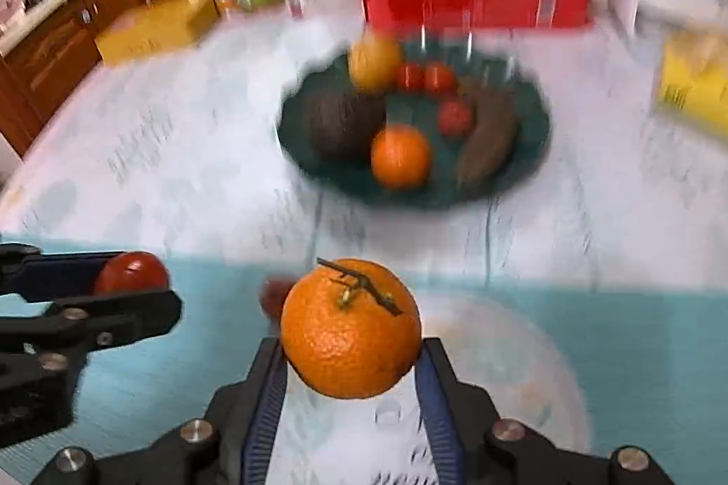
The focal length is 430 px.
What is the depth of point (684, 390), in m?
0.206
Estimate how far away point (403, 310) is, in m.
0.118
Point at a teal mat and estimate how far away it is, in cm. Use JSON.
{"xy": [700, 386], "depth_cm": 20.4}
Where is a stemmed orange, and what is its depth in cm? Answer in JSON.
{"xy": [350, 327], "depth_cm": 11.1}
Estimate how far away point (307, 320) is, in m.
0.115
